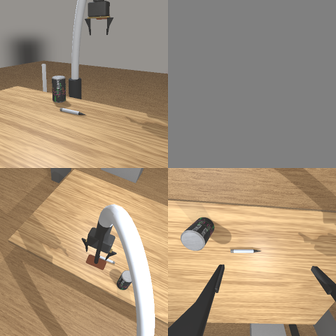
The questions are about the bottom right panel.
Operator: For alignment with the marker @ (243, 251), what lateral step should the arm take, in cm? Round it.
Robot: 4 centimeters left
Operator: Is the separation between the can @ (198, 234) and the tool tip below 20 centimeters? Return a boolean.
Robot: false
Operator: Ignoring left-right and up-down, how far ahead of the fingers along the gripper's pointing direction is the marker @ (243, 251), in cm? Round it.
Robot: 31 centimeters
